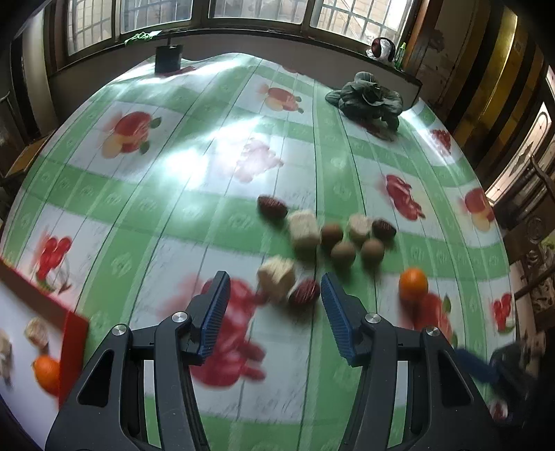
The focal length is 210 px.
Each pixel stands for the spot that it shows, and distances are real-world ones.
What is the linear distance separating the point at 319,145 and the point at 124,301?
12.21 inches

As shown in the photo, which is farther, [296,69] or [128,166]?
[296,69]

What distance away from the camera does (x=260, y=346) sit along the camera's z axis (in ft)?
0.46

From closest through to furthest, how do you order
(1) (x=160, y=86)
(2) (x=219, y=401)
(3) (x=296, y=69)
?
(2) (x=219, y=401)
(1) (x=160, y=86)
(3) (x=296, y=69)

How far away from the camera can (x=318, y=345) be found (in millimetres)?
144

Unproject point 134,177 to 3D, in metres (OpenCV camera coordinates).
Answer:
(-0.168, -0.059, 0.210)

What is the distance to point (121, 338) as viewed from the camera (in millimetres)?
59

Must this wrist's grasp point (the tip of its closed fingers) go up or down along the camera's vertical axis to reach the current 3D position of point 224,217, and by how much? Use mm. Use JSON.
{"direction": "up", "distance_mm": 44}

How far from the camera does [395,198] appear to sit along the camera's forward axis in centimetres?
26.2

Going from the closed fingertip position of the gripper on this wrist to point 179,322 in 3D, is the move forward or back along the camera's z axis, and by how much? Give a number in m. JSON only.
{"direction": "back", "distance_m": 0.058}

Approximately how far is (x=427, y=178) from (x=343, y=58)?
1010 mm

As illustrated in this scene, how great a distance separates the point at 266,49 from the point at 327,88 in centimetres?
74.6

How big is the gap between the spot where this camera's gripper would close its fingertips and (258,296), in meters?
0.04

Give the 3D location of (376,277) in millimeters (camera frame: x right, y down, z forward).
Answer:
(99, 49, 187)

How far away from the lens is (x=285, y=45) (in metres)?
0.84

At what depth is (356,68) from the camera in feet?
2.96

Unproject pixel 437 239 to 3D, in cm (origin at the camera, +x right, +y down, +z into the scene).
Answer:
(22.5, 1.7, 23.3)

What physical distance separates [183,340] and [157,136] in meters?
0.27

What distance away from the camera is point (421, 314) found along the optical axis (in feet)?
0.55

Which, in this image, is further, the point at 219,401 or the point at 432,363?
the point at 219,401

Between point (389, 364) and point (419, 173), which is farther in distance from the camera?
point (419, 173)

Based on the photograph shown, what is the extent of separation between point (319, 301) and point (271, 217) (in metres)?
0.09

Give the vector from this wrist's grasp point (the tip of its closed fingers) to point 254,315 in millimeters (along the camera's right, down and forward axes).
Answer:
(-15, 32, 21)

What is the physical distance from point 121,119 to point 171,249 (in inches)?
9.26

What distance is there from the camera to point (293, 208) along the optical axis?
0.716 ft

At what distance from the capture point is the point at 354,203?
23.8cm

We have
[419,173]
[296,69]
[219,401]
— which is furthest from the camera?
[296,69]
